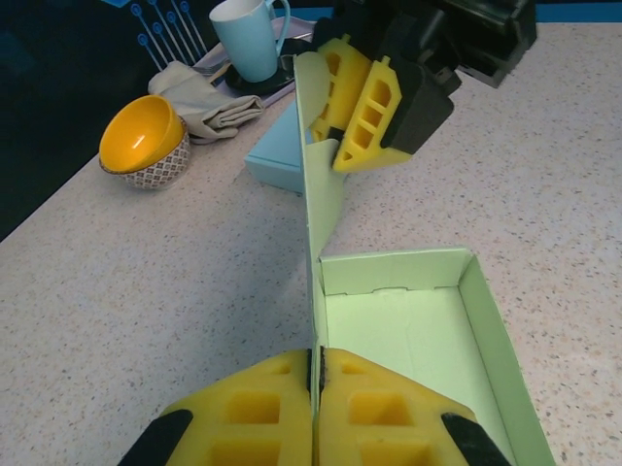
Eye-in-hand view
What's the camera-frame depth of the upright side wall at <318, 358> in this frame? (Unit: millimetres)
approximately 81 millimetres
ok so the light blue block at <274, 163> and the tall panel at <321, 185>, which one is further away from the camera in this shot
the light blue block
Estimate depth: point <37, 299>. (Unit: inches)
approximately 17.3 inches
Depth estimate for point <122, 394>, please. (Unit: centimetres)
approximately 33.8 centimetres
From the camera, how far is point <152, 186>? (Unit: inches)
approximately 18.7 inches
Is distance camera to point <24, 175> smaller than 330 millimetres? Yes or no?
no
